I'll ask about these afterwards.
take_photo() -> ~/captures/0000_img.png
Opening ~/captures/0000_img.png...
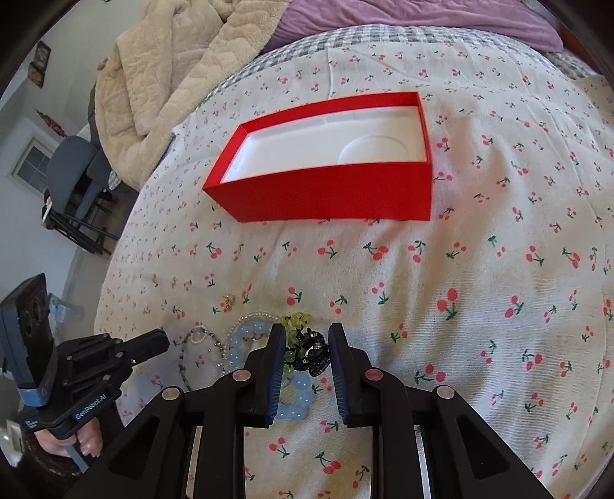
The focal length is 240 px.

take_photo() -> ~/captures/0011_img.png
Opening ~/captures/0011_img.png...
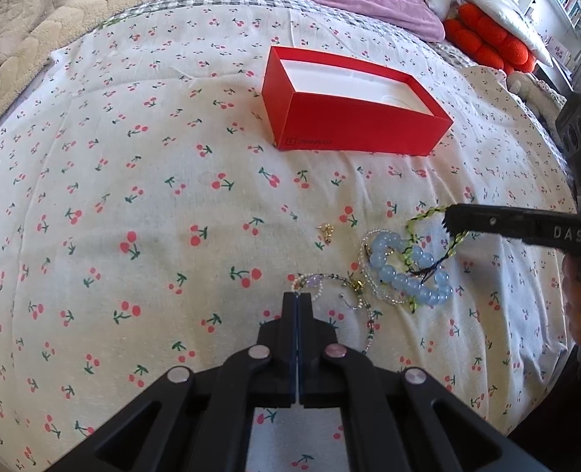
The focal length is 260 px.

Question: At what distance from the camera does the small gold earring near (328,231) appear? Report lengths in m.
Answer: 0.177 meters

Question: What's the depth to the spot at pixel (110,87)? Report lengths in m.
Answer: 0.196 meters

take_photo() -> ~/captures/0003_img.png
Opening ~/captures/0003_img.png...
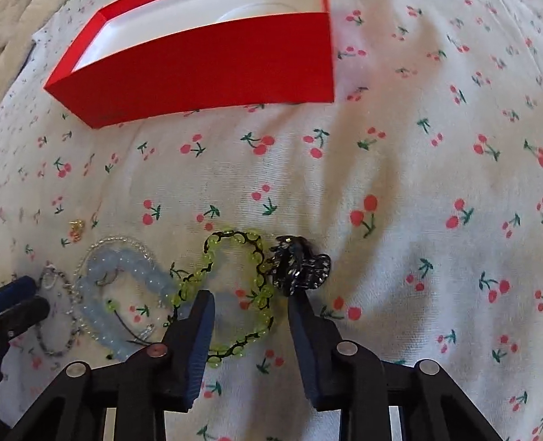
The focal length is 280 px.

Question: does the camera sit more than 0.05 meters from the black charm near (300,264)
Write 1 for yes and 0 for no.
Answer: 1

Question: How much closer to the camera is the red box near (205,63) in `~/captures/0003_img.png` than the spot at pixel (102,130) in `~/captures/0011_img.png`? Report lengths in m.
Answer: 0.059 meters

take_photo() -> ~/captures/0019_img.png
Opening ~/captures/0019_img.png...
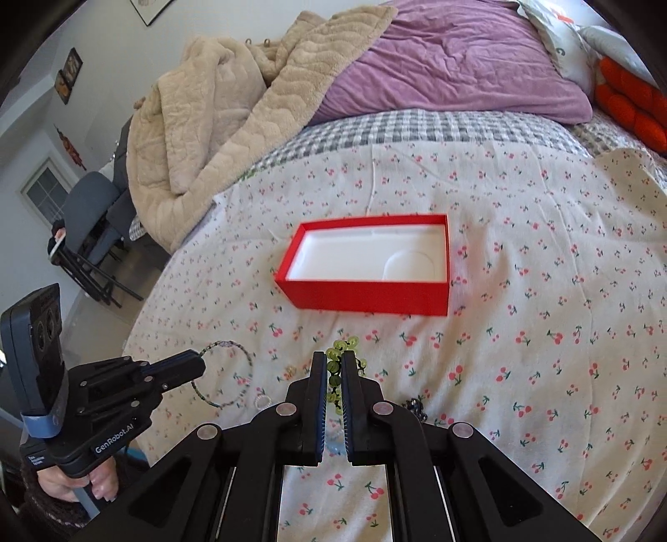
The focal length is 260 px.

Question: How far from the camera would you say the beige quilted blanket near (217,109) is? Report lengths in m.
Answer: 0.612 meters

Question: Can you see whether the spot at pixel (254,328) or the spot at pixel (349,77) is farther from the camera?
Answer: The spot at pixel (349,77)

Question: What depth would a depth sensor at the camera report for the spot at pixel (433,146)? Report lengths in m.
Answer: 0.350 meters

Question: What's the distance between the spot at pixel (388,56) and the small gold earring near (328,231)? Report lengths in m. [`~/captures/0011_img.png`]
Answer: 0.389 meters

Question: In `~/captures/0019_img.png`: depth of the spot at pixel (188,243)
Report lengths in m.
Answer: 0.529 meters

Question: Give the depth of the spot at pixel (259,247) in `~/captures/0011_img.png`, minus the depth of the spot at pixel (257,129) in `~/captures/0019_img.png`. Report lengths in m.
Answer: -0.411 meters

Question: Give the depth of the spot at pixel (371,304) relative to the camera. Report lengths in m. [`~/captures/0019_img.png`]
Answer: 0.256 meters

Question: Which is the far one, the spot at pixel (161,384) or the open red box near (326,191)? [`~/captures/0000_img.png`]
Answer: The spot at pixel (161,384)

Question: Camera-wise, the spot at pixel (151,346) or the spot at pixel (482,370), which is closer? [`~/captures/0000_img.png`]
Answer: The spot at pixel (482,370)

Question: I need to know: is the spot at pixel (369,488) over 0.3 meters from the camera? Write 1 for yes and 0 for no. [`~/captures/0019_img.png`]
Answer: 0

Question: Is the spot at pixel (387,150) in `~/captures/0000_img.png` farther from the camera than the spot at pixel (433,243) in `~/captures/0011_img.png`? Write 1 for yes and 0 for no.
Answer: 0

